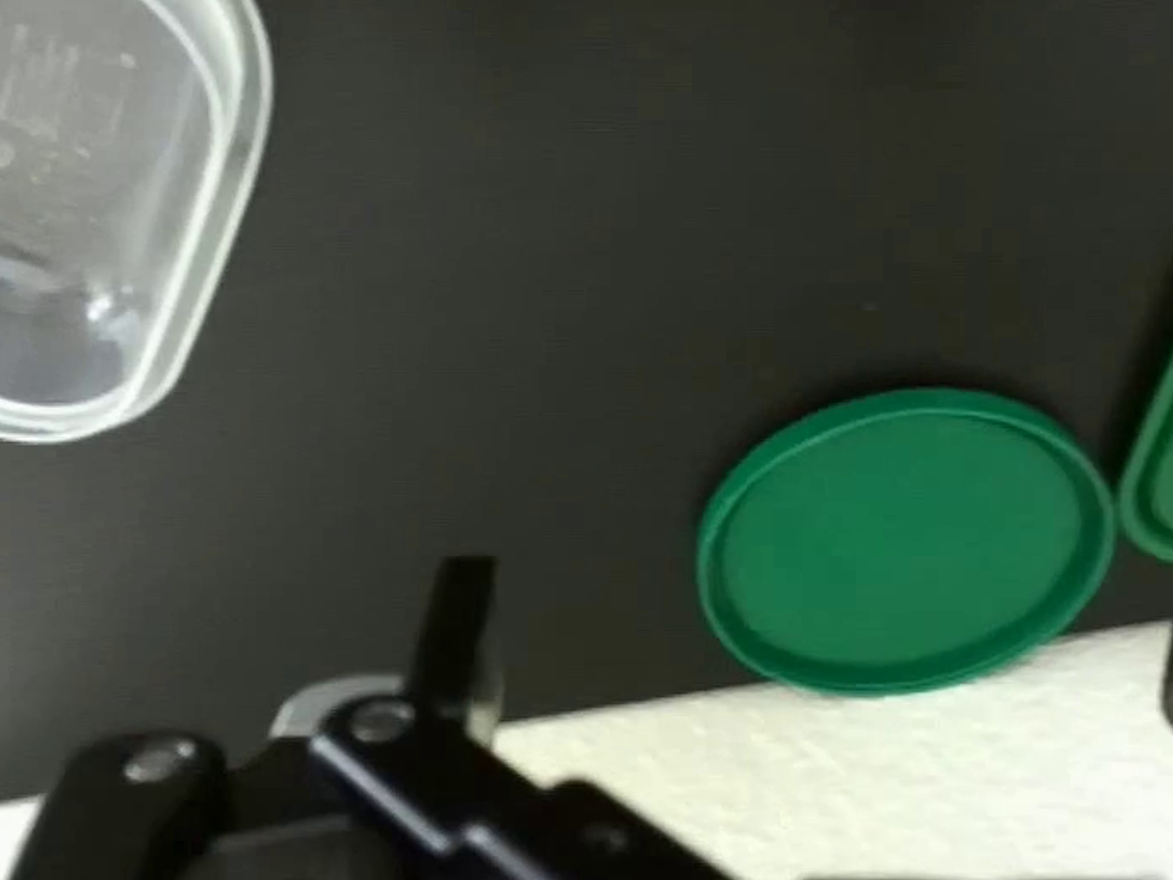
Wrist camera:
The round green lid seen at <904, 543> width? About 8.7 centimetres.
Tell me how far into the scene the round green lid seen at <904, 543> sits, measured from the camera. About 27.1 centimetres.
